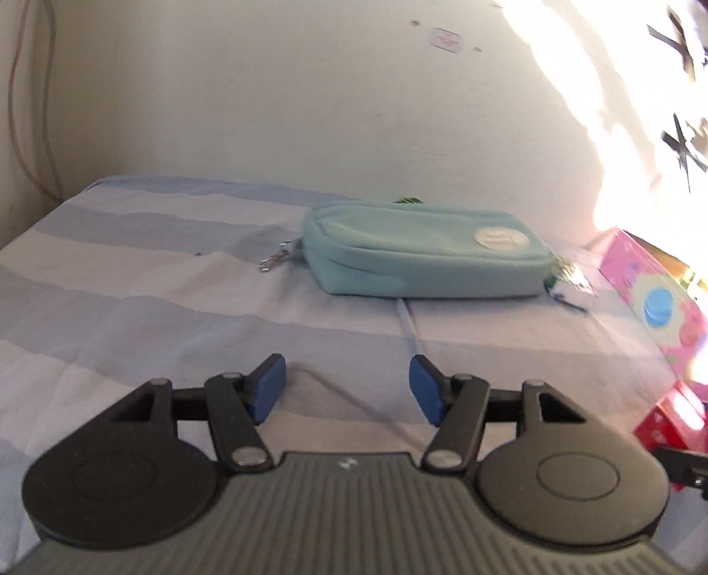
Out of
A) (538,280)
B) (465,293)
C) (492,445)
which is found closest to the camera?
(492,445)

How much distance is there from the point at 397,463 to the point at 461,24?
40.7 centimetres

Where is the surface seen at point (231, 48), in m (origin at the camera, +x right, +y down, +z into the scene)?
(-0.128, -0.263, 0.280)

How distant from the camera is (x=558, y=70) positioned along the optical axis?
28.6 centimetres

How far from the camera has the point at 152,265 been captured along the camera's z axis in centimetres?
21.4

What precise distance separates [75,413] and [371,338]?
0.173 m

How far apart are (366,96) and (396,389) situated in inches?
12.14

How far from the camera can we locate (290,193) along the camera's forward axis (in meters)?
0.367

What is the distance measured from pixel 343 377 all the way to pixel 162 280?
0.140 metres

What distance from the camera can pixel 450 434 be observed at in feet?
0.226

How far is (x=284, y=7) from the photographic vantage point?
0.257 meters

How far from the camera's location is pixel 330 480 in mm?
55

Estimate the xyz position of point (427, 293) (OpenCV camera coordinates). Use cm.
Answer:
(5.7, 0.6, 22.8)

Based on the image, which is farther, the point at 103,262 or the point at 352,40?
the point at 352,40

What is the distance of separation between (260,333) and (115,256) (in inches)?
5.67

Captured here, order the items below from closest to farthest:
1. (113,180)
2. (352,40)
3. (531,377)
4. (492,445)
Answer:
(492,445) → (531,377) → (352,40) → (113,180)

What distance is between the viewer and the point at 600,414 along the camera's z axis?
16.5cm

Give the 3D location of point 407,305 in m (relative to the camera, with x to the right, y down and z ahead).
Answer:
(0.043, 0.014, 0.228)

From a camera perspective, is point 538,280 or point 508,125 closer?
point 538,280

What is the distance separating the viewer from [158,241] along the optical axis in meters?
0.239

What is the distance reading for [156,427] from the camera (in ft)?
0.211

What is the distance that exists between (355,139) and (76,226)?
0.316 m
